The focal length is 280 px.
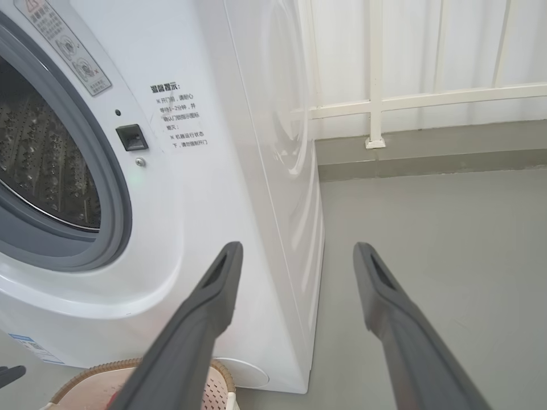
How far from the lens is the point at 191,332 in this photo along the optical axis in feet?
0.210

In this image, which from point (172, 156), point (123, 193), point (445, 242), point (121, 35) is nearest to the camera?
point (121, 35)

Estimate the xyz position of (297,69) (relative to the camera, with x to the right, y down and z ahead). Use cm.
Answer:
(3.7, -22.0, 44.5)

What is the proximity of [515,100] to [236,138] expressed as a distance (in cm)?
122.1

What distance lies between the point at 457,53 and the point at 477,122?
29.3 centimetres

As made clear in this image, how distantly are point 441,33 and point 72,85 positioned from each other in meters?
1.032

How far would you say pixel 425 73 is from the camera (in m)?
0.927

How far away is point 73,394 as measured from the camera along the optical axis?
42.0cm

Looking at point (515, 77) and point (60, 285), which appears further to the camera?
point (515, 77)

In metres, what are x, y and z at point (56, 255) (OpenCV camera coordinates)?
(-0.297, 0.070, 0.383)

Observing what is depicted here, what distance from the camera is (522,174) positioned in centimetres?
84.3

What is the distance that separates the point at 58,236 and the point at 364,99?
0.974 metres

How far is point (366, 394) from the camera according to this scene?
0.441 metres

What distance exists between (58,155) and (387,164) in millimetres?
924

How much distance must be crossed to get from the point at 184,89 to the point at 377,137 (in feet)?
3.064

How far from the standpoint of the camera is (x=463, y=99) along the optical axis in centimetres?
88.7

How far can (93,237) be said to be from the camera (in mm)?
423

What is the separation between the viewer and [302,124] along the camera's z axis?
47.9 centimetres

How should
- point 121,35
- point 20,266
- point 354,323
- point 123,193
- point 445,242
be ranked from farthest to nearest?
point 445,242 → point 354,323 → point 20,266 → point 123,193 → point 121,35

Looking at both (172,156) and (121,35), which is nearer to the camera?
(121,35)

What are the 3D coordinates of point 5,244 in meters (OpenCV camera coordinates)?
(-0.373, 0.055, 0.387)

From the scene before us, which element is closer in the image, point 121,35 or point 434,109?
point 121,35

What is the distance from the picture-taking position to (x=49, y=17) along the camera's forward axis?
197mm
